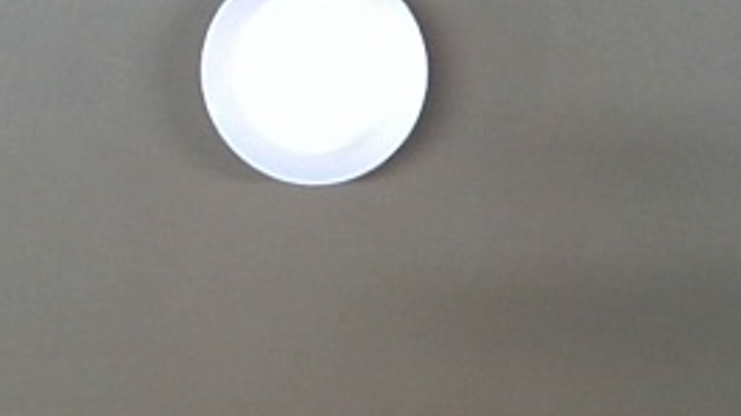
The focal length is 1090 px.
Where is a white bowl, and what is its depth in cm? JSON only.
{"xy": [314, 73], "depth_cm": 60.0}
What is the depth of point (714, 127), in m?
0.616
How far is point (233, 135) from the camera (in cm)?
59.4
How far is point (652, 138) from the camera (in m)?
0.617
